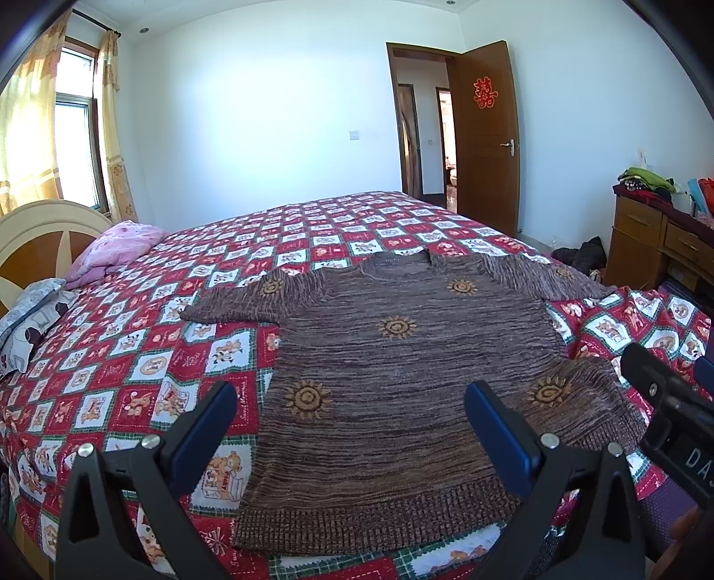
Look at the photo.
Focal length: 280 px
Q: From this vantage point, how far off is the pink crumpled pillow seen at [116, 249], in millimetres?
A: It's roughly 988 mm from the lens.
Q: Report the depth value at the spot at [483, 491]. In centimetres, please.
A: Close to 16 cm.
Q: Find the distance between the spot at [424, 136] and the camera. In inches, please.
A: It's 147 in away.
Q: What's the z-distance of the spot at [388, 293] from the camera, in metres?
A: I'd say 0.47 m.
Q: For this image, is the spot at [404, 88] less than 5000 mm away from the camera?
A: Yes
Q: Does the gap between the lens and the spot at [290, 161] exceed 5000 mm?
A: No
